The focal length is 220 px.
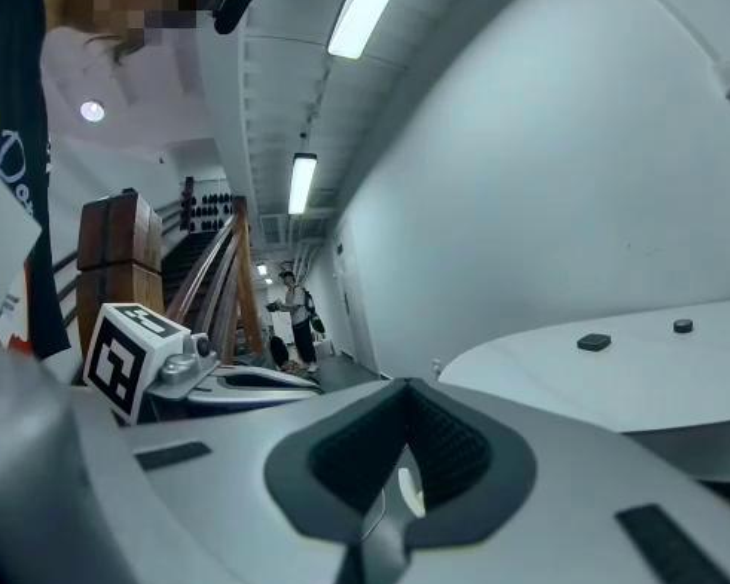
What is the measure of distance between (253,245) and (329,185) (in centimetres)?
230.1

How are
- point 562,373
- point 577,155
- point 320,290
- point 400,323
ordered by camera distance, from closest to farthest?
point 562,373 → point 577,155 → point 400,323 → point 320,290

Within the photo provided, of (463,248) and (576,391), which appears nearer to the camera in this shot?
(576,391)

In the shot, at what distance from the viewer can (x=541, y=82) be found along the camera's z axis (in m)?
0.475

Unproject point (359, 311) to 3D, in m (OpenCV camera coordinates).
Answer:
(-0.084, 0.266, 3.137)

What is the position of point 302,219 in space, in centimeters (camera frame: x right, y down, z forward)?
(-105.1, -117.3, 360.8)

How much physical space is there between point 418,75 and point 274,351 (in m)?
3.680

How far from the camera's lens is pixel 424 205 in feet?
4.536

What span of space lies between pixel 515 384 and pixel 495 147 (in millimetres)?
973

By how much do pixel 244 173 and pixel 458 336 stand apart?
2.468 m

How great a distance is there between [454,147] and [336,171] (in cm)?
202.3

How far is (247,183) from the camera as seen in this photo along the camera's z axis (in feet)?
7.435

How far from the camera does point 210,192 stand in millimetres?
5291

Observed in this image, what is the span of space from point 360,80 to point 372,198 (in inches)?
41.77

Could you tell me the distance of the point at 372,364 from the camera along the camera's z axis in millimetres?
3052

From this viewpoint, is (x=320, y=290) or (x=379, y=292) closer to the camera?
(x=379, y=292)

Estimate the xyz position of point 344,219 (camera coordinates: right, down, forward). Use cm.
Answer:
(-31.0, -101.2, 308.1)

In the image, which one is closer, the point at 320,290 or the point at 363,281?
the point at 363,281

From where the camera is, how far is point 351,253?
299.0cm

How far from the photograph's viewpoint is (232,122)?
1355 millimetres

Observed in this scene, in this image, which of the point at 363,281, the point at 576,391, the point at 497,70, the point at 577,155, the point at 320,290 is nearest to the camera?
the point at 576,391

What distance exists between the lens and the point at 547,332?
59.7 centimetres

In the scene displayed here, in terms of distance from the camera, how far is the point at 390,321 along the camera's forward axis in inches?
88.18
